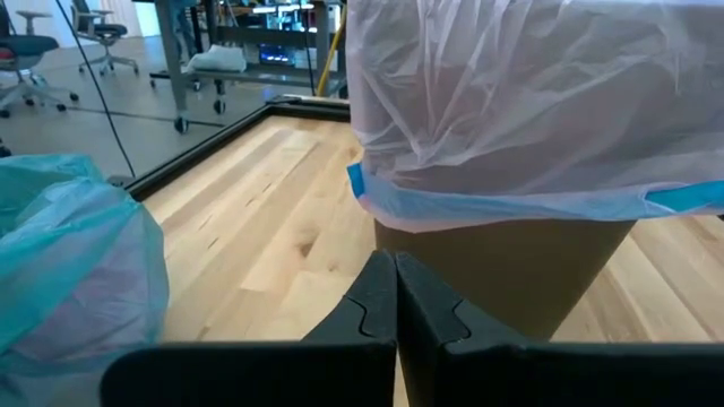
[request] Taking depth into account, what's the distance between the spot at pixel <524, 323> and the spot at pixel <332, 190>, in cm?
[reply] 27.6 cm
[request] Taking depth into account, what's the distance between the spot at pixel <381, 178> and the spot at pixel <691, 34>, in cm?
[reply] 15.5 cm
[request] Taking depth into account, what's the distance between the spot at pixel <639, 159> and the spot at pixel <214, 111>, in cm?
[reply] 331.4 cm
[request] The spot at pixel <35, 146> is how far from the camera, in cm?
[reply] 237.8 cm
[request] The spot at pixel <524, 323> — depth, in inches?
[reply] 10.1 in
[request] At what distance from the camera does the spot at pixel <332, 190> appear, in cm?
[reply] 46.2 cm
